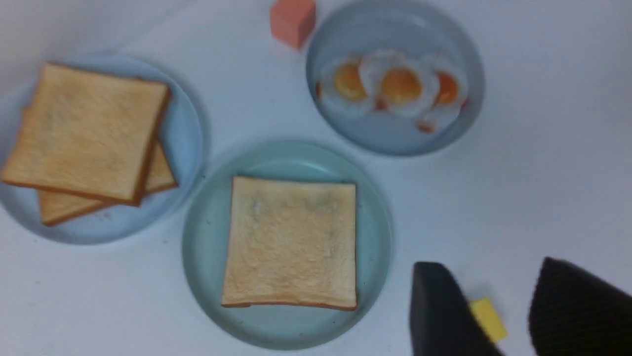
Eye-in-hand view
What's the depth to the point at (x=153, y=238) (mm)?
410 mm

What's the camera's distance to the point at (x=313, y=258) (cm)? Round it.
39 cm

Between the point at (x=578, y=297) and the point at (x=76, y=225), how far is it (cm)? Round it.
41 cm

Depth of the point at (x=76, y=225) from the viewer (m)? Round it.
0.41 m

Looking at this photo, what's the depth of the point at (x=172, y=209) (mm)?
408 mm

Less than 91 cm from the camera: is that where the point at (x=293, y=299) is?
yes

